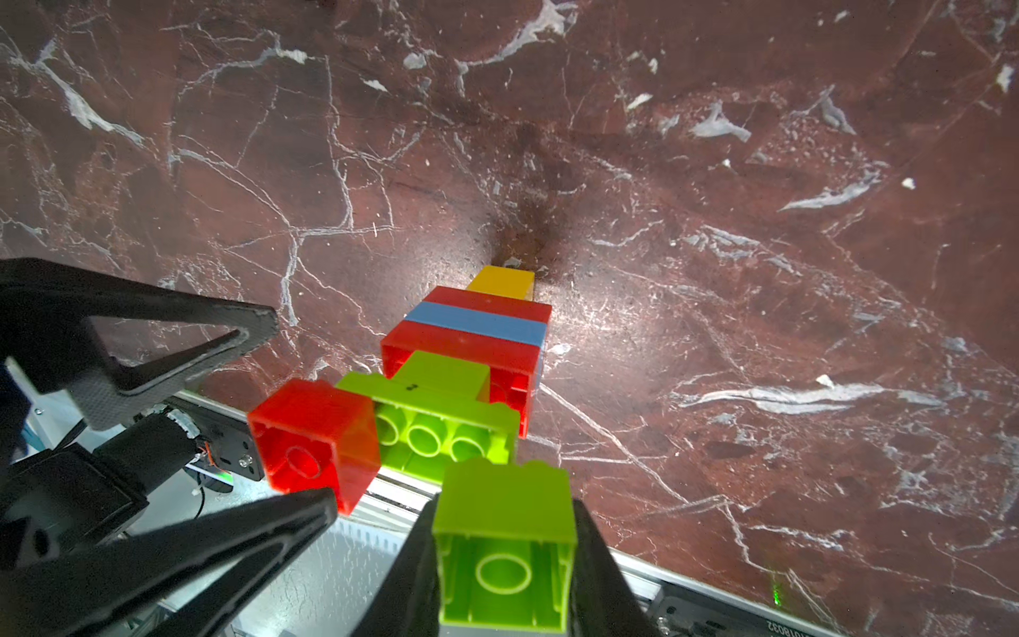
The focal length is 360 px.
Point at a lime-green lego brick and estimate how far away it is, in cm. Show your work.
Location: (504, 527)
Edges: (435, 539), (575, 548)
Size in the image = sqrt((575 - 435)^2 + (548 - 539)^2) = 140 px
True size ≈ 3.1 cm
Distance = focal length * true size / size in the image = 360 * 3.1 / 140 = 8.0 cm
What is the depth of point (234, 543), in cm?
8.6
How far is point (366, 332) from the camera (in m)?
0.281
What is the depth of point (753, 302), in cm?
19.8
